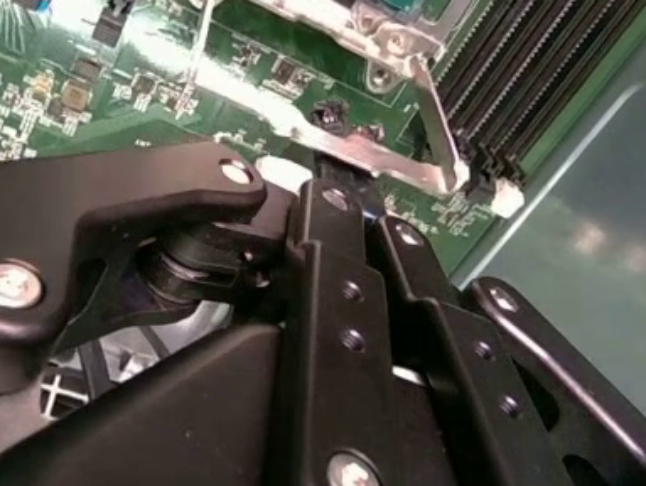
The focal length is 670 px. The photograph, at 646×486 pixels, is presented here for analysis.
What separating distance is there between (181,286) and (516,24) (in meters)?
0.128

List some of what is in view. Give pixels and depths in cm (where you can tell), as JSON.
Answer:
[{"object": "thin wire lever", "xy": [208, 7]}, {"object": "cpu cover", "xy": [328, 4], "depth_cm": 17.3}]

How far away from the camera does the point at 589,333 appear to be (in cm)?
18.3

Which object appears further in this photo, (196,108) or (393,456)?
(196,108)

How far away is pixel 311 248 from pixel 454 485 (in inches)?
1.52

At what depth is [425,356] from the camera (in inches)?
4.02

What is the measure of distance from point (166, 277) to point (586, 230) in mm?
133

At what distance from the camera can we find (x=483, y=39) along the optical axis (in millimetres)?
187

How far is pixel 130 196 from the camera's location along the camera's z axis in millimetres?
95

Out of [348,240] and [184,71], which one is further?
[184,71]

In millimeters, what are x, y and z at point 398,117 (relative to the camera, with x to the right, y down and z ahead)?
(23, -38, 202)

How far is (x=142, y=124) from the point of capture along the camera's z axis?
0.194 metres

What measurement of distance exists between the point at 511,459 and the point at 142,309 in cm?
6.0

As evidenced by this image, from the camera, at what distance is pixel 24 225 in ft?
0.257

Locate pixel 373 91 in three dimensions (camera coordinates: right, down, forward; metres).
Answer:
(0.015, -0.045, 0.196)

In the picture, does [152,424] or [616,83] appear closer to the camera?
[152,424]

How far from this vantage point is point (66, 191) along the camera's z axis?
8.8cm

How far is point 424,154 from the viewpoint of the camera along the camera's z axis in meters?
0.198
